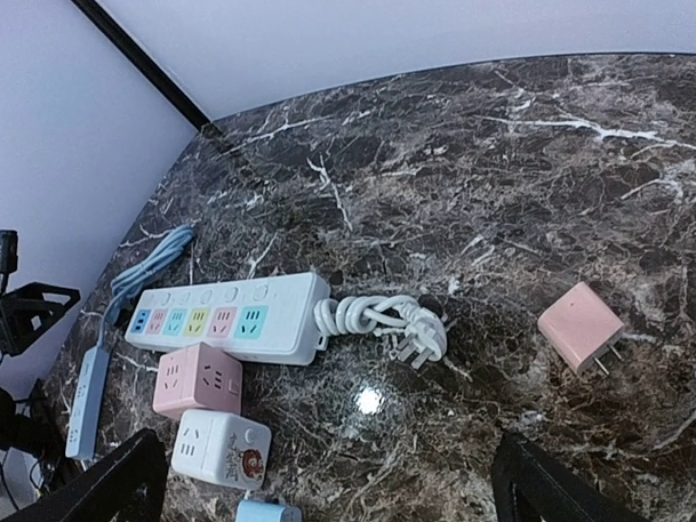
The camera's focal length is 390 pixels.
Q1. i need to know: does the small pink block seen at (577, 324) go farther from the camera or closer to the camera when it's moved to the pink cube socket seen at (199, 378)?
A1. Farther.

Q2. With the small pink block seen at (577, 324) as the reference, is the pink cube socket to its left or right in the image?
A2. Left.

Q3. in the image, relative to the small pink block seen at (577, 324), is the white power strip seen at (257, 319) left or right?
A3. Left.

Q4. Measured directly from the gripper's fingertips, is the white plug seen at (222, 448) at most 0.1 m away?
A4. Nope.

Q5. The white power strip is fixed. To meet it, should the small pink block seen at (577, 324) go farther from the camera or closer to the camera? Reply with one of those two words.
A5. Farther.

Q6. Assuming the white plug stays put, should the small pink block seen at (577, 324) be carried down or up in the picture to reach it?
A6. Down.

